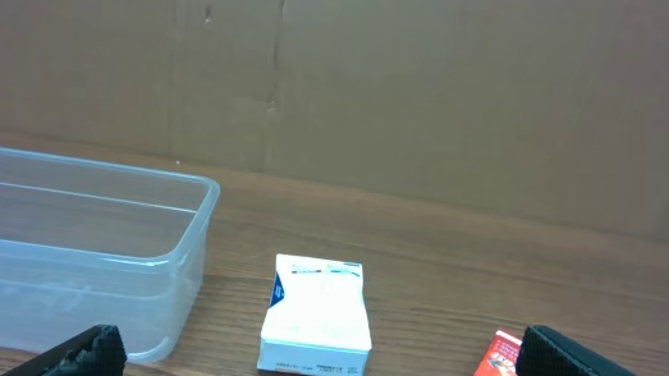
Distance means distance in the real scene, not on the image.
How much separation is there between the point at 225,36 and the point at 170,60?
0.090 meters

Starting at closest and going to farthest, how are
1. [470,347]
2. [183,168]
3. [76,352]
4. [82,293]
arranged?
[76,352] → [82,293] → [470,347] → [183,168]

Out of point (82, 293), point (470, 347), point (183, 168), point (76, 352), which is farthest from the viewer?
point (183, 168)

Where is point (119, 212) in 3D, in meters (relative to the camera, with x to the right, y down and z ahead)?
(-0.196, 0.023, 0.368)

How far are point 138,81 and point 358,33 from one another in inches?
12.91

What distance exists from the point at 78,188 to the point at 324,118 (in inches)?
13.84

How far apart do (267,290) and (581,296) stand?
1.139 ft

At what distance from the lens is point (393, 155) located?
635 mm

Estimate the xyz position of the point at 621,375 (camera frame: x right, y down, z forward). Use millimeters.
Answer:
(47, 31, 70)

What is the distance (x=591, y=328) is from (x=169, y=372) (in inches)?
15.58

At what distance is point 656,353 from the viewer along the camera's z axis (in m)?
0.400

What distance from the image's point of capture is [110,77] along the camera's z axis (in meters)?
0.601

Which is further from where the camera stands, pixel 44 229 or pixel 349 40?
pixel 349 40

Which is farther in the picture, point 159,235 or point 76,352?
point 159,235

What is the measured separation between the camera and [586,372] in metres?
0.073

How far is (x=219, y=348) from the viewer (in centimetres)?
31.6

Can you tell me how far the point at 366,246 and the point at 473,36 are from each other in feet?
1.056

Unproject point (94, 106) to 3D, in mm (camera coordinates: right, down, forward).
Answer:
(-368, -125, 618)

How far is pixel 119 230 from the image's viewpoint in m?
0.380

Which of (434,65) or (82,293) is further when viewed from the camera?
(434,65)

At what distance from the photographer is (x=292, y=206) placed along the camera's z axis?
0.552m

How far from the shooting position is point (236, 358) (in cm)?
31.0

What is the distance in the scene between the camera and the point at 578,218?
0.667m
